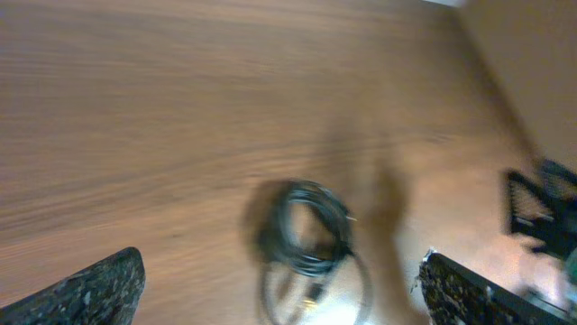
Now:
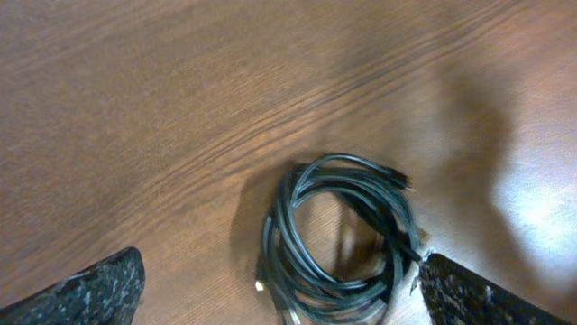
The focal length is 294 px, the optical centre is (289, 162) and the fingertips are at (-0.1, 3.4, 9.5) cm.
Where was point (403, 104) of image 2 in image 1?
[354, 171]
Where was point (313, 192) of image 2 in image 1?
[299, 201]
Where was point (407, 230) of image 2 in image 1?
[346, 239]
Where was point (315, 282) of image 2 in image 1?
[295, 249]
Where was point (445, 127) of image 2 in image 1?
[373, 192]
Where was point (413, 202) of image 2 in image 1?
[351, 227]
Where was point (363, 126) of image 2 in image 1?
[331, 176]
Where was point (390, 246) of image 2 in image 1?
[336, 244]
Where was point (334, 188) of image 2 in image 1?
[311, 202]
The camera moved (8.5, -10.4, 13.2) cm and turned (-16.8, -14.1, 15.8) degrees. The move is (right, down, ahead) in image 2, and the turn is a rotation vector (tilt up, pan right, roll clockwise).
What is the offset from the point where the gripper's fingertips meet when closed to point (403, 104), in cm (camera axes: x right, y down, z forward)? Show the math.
Same point in image 1: (354, 171)
Lens distortion: small
With the camera's turn undone = (354, 171) rotated by (16.8, 14.1, -15.8) degrees = (428, 48)
Shift in y = 48 - 104 = -56 px
Pixels from centre = 48 - 162 = -114 px
Depth = (focal length * move down - pixels from centre * move ahead) / shift = (294 * (-10.4) - (-114) * 13.2) / (-56) = (-3057.6 - (-1504.8)) / (-56) = -1552.8 / (-56) = 27.7 cm
Right of the camera = (x - centre x) * depth / focal length = (403 - 289) * 27.7 / 294 = 10.7 cm
Down from the camera = (y - centre y) * depth / focal length = (104 - 162) * 27.7 / 294 = -5.5 cm
From the fingertips = (right, down, depth) - fingertips = (10.7, -5.5, 27.7) - (-0.1, 3.4, 9.5) = (10.8, -8.9, 18.2) cm
Would the fingertips close on that exact spot? no
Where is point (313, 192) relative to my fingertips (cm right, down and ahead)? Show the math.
Same point in image 1: (299, 201)
Lens distortion: small
With the camera's turn undone = (299, 201) rotated by (16.8, 14.1, -15.8) degrees = (372, 100)
Shift in y = 100 - 192 = -92 px
Pixels from centre = 100 - 162 = -62 px
Depth = (focal length * move down - pixels from centre * move ahead) / shift = (294 * (-10.4) - (-62) * 13.2) / (-92) = (-3057.6 - (-818.4)) / (-92) = -2239.2 / (-92) = 24.3 cm
Right of the camera = (x - centre x) * depth / focal length = (313 - 289) * 24.3 / 294 = 2.0 cm
Down from the camera = (y - centre y) * depth / focal length = (192 - 162) * 24.3 / 294 = 2.5 cm
From the fingertips = (right, down, depth) - fingertips = (2.0, 2.5, 24.3) - (-0.1, 3.4, 9.5) = (2.1, -0.9, 14.8) cm
Would the fingertips close on that exact spot? no
